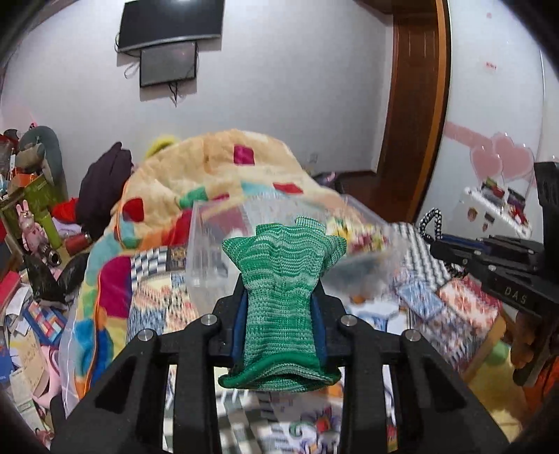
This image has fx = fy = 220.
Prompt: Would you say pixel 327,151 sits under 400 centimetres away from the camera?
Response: yes

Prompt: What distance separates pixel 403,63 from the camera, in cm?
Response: Roughly 141.4 centimetres.

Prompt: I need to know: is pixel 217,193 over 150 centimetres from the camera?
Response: no

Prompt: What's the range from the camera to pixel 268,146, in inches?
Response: The depth is 34.1 inches.

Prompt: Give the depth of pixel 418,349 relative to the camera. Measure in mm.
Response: Estimated at 55 millimetres.

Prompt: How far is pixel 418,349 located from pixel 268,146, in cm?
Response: approx 90.0 centimetres

